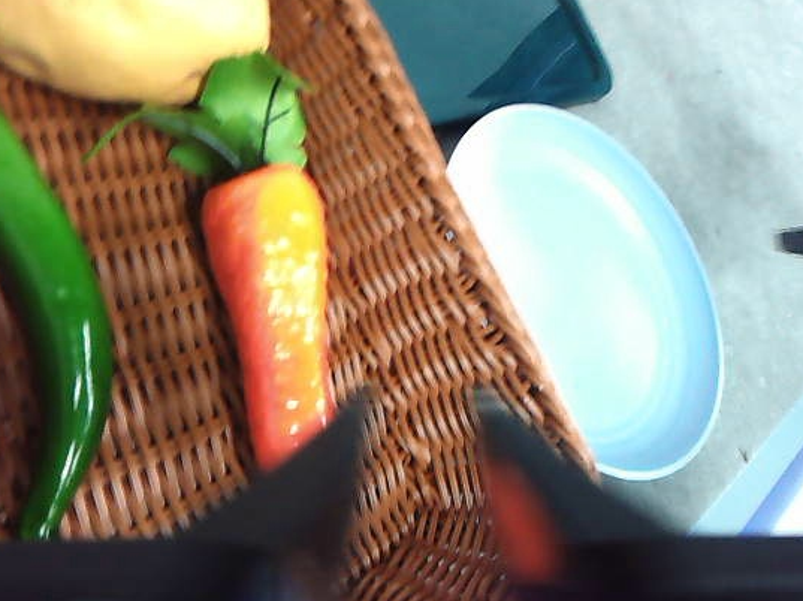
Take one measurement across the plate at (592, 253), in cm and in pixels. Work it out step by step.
True span ≈ 20.4 cm
Opposite edges: (516, 104), (696, 454)
Span in the image = √((696 - 516)² + (454 - 104)²) = 394 px
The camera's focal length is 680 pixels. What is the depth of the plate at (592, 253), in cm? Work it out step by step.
Distance = focal length × true span / span in the image = 680 × 20.4 / 394 = 35.2 cm
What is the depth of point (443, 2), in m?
0.39
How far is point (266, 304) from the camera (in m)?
0.22
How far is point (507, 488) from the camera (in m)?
0.10
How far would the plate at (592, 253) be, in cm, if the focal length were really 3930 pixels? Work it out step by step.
Distance = focal length × true span / span in the image = 3930 × 20.4 / 394 = 203.5 cm
